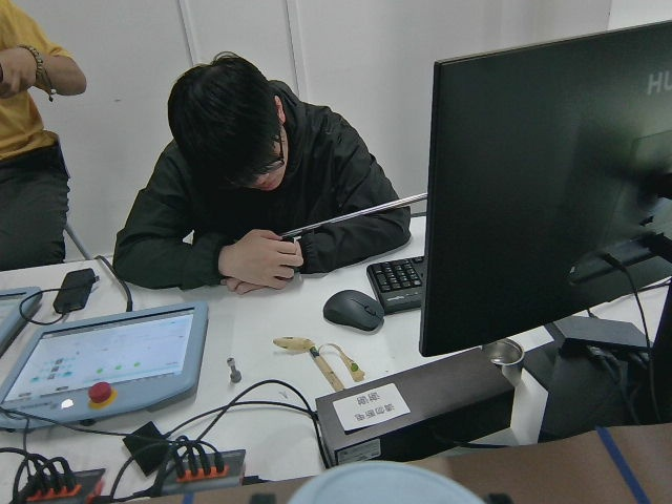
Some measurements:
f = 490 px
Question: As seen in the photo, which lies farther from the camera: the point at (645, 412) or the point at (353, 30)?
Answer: The point at (353, 30)

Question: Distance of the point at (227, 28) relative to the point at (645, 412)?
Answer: 77.7 inches

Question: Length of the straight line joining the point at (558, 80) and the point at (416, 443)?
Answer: 16.1 inches

